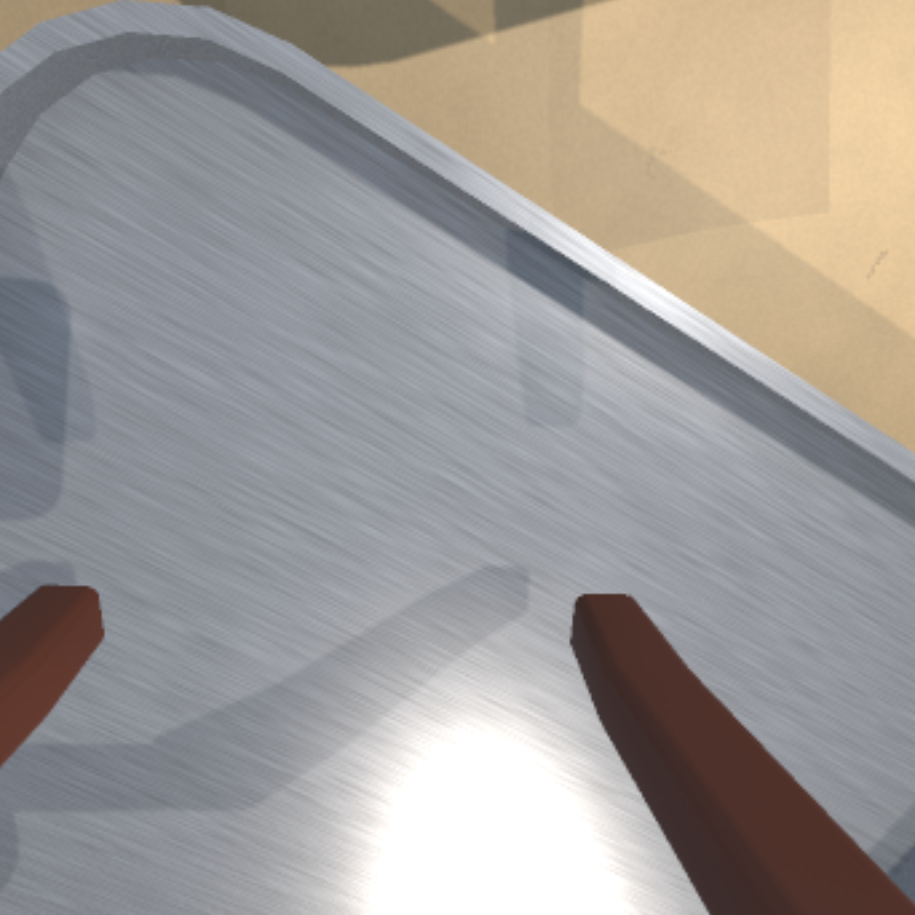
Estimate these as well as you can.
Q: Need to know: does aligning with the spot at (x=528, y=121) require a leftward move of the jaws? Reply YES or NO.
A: NO
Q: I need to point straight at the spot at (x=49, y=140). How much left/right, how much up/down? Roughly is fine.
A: left by 4 cm, up by 7 cm
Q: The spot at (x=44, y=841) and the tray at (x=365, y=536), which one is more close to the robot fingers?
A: the tray
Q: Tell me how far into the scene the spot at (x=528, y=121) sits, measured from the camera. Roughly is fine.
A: 11 cm
